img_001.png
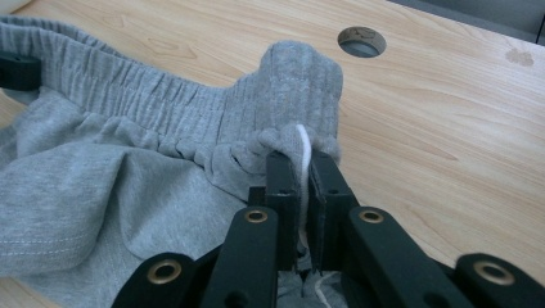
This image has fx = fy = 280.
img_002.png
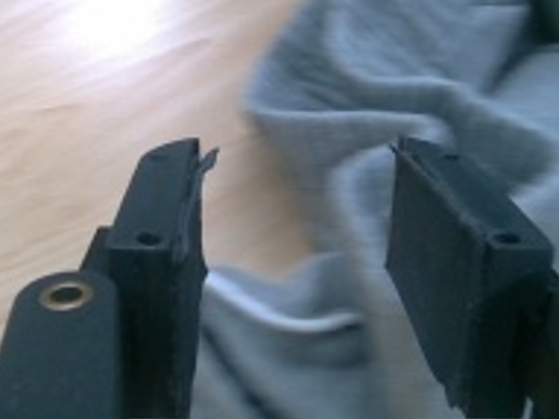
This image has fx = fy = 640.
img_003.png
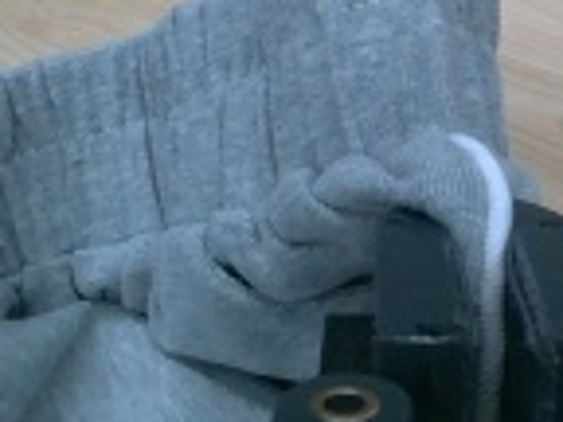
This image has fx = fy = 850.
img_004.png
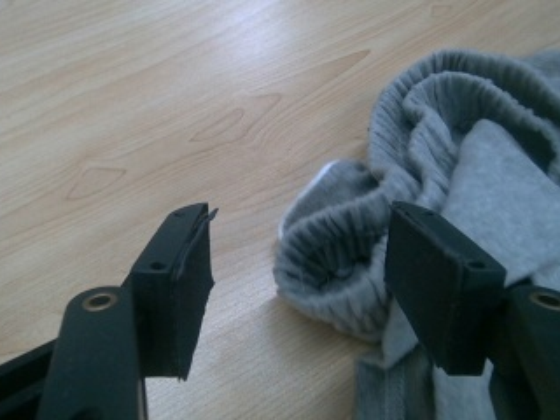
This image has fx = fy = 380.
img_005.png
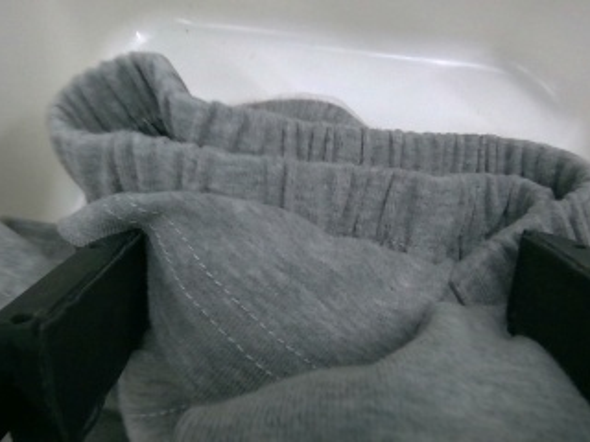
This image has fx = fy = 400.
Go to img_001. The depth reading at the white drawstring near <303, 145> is 10.3 cm.
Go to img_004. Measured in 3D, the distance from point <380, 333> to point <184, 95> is 16.5 cm.
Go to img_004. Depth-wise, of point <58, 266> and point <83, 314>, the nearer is point <83, 314>.
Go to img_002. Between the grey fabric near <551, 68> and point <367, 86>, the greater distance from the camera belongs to the grey fabric near <551, 68>.
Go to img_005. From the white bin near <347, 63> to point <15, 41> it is 11.3 cm.
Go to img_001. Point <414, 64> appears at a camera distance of 27.1 cm.
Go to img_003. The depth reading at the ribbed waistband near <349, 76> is 13.5 cm.
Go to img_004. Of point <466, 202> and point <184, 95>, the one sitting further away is point <184, 95>.
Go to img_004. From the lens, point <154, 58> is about 23.3 cm away.
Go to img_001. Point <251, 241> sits 6.2 cm from the camera.
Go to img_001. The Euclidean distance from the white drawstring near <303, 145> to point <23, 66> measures 19.4 cm.
